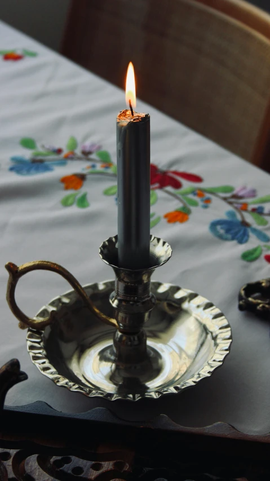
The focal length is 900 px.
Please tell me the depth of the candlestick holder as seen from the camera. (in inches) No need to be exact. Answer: It's about 24 inches away.
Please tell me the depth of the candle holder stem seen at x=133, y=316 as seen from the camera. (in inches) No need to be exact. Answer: It's about 23 inches away.
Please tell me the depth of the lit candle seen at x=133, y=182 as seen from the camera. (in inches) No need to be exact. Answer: It's about 21 inches away.
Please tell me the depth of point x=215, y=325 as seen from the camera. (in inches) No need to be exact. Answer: It's about 25 inches away.
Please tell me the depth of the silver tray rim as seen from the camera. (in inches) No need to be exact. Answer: It's about 23 inches away.
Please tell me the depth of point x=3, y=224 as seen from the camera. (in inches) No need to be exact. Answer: It's about 32 inches away.
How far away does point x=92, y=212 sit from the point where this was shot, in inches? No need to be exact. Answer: Point x=92, y=212 sits about 33 inches away.
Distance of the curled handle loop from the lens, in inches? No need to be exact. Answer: About 24 inches from the camera.
